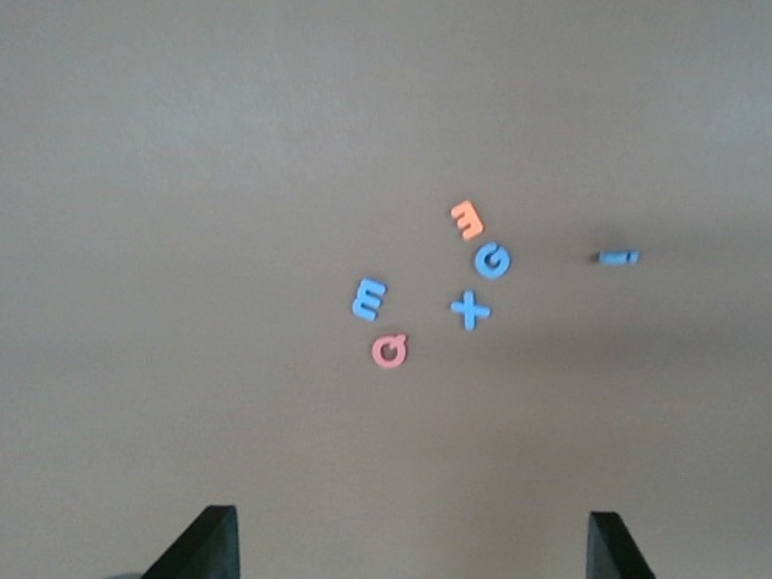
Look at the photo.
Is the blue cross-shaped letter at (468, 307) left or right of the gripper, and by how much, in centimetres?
Right 2.7 centimetres
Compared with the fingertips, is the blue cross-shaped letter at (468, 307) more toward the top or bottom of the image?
Top
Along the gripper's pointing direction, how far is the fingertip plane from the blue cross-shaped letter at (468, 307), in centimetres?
42.4 centimetres
